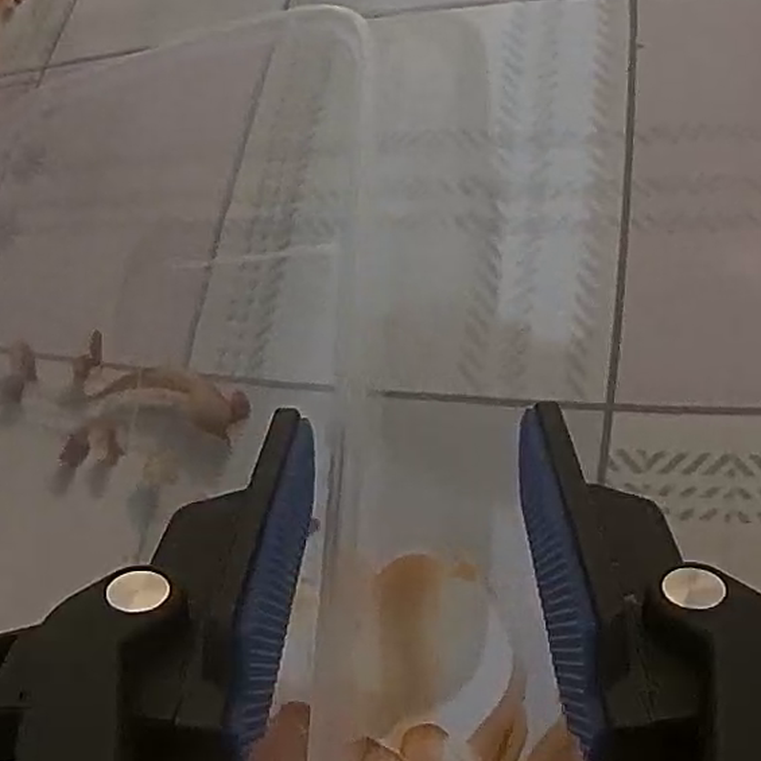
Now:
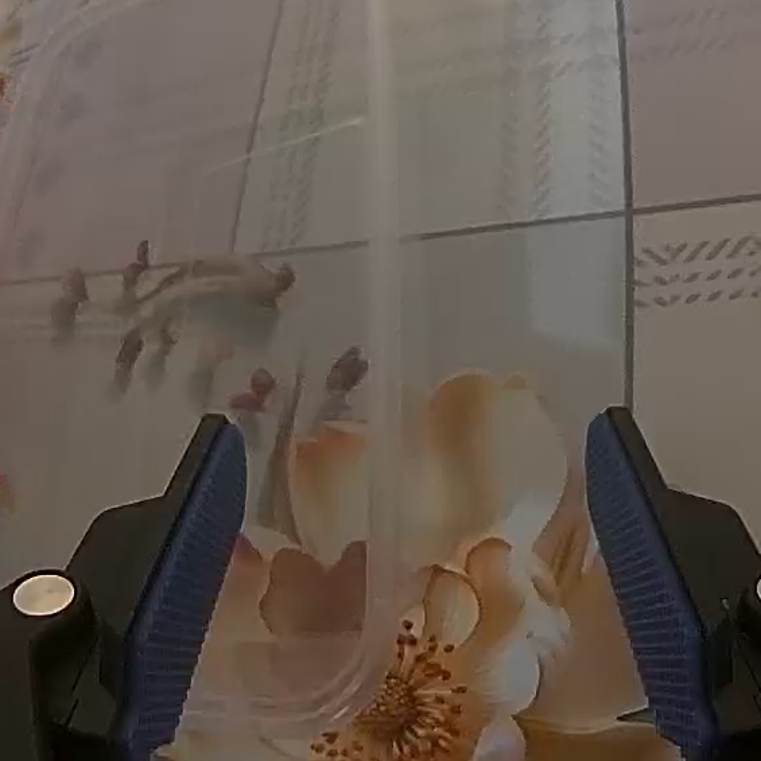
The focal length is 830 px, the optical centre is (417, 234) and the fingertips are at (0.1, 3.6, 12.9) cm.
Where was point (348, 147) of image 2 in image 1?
[315, 275]
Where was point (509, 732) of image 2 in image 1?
out of view
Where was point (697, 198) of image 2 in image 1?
[680, 403]
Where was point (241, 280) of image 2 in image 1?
[192, 401]
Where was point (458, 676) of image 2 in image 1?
out of view
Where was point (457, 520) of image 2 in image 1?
[395, 699]
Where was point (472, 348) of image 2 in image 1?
[424, 526]
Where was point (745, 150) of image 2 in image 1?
[739, 353]
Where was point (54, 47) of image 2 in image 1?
[22, 86]
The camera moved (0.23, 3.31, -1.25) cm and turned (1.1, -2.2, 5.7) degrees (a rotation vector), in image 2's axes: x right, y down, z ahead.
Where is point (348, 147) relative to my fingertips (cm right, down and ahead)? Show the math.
Same point in image 1: (315, 275)
Lens distortion: small
Corrected for the turn = (315, 275) rotated by (-1.1, 2.2, -5.7) degrees = (352, 299)
Parallax in y = 299 - 147 = 152 px
Pixels from centre = 299 - 234 = 65 px
Depth = (focal length · move down - pixels from centre · move ahead) / parallax = (830 · 3.31 - 65 · (-1.25)) / 152 = (2747.3 - (-81.25)) / 152 = 2828.55 / 152 = 18.6 cm
Right of the camera = (x - centre x) · depth / focal length = (348 - 417) · 18.6 / 830 = -1.5 cm
Down from the camera = (y - centre y) · depth / focal length = (147 - 234) · 18.6 / 830 = -1.9 cm
Offset = (right, down, depth) - fingertips = (-1.5, -1.9, 18.6) - (0.1, 3.6, 12.9) = (-1.6, -5.5, 5.7) cm
Between the fingers? no
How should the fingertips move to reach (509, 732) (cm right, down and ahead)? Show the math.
Same point in image 1: out of view, so can't triangulate
Estimated depth ≈ 11.9 cm
Right of the camera ≈ 1.5 cm
Down from the camera ≈ 8.2 cm
Offset = (right, down, depth) - fingertips = (1.5, 8.2, 11.9) - (0.1, 3.6, 12.9) = (1.4, 4.6, -1.0) cm
Between the fingers? no
